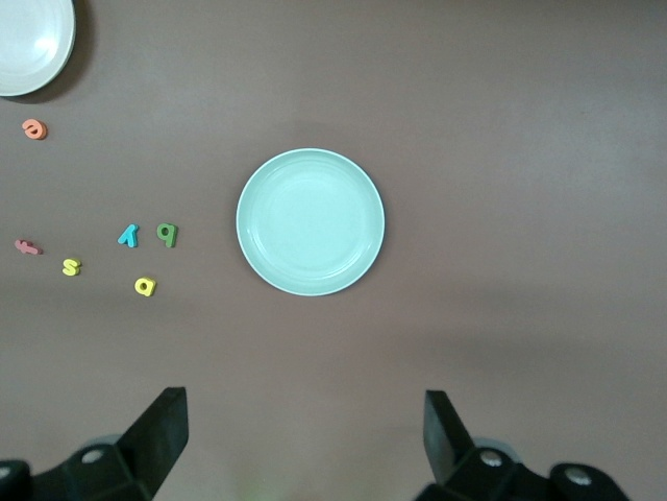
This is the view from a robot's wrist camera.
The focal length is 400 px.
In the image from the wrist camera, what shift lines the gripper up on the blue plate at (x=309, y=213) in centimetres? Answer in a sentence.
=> Move the gripper 2.3 cm to the left and 6.7 cm up.
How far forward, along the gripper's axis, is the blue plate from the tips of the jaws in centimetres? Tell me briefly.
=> 40.4 cm along the approach axis.
